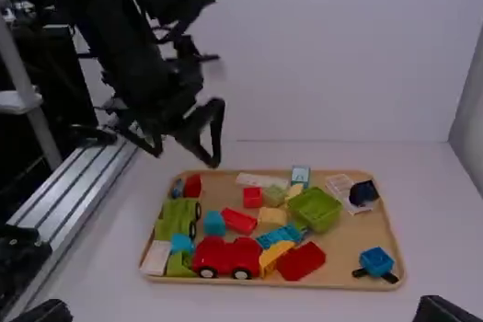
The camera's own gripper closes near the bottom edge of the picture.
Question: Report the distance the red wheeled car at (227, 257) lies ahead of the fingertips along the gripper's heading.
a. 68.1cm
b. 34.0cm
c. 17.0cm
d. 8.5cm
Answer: b. 34.0cm

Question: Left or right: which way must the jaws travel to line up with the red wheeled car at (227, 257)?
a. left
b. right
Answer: a. left

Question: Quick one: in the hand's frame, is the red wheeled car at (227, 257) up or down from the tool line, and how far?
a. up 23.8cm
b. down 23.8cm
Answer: b. down 23.8cm

